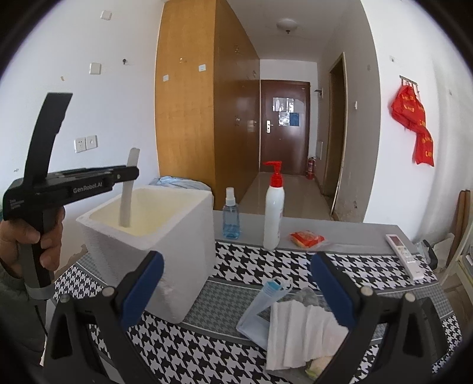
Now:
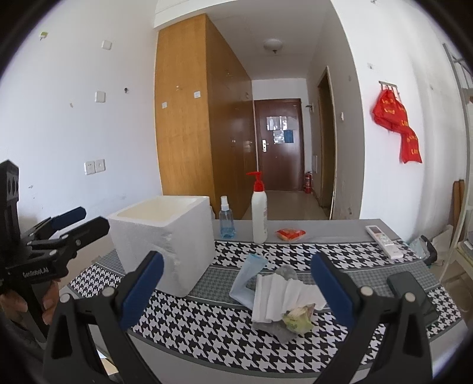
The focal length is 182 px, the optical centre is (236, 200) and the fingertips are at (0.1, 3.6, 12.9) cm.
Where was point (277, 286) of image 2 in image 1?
[296, 318]
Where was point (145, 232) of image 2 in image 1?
[124, 248]
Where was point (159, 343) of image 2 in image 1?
out of view
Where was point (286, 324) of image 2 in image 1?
[307, 373]
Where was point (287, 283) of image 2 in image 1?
[308, 311]
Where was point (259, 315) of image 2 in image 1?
[275, 360]
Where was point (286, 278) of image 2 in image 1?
[305, 305]
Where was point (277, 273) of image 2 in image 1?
[296, 299]
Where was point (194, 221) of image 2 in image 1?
[193, 224]
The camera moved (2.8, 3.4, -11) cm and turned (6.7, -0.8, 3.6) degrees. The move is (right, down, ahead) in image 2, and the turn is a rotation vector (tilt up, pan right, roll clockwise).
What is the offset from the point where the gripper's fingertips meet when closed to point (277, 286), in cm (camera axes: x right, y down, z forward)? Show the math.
Same point in image 1: (296, 318)
Lens distortion: too large to triangulate
Depth: about 30.1 cm
Right of the camera: about 7.5 cm
Down from the camera: about 15.8 cm
From the fingertips = (right, down, depth) - fingertips = (7.5, 15.8, 30.1) - (0.1, 3.6, 12.9) = (7.4, 12.2, 17.2) cm
Between the fingers? no
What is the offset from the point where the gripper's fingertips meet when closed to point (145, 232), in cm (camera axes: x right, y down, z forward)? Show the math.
Same point in image 1: (124, 248)
Lens distortion: too large to triangulate
Depth: about 27.9 cm
Right of the camera: about -15.6 cm
Down from the camera: about 5.4 cm
From the fingertips = (right, down, depth) - fingertips = (-15.6, 5.4, 27.9) - (0.1, 3.6, 12.9) = (-15.7, 1.8, 15.0) cm
Between the fingers? no
